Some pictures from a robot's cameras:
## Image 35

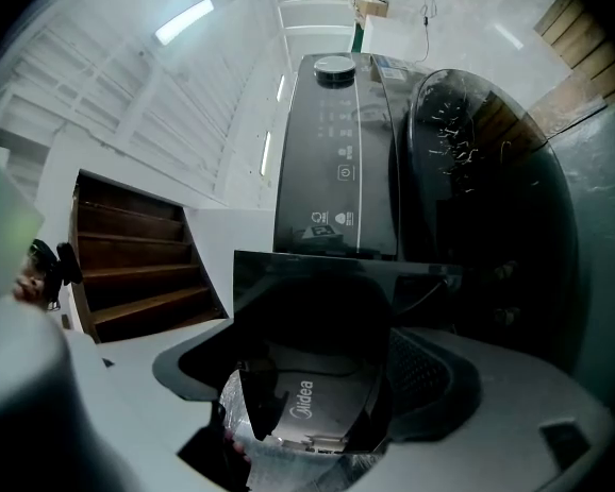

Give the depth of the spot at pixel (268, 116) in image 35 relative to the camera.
Approx. 12.2 feet

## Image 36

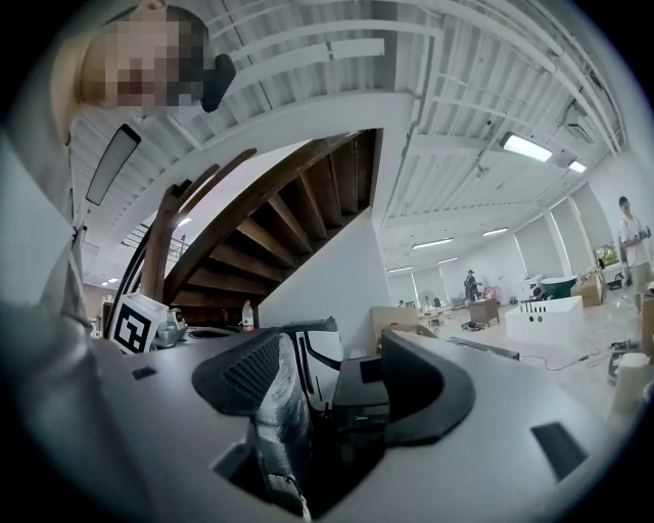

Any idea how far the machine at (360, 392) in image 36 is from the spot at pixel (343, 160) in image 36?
Approx. 5.1 feet

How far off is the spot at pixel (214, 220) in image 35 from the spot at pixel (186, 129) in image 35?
Approx. 4.3 feet

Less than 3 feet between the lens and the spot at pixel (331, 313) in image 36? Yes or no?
No

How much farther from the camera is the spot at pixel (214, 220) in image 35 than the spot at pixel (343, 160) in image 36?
1.7 feet

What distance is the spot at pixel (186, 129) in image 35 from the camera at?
Approx. 5.0 feet

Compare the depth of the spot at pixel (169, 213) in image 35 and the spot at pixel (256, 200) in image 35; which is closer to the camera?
The spot at pixel (169, 213) in image 35

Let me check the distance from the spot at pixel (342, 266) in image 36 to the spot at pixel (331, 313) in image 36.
Approx. 2.0 feet

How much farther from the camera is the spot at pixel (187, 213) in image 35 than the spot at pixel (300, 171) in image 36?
2.7 feet

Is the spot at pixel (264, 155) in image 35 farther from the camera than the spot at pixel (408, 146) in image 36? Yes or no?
Yes

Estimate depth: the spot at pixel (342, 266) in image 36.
Approx. 6.6 feet

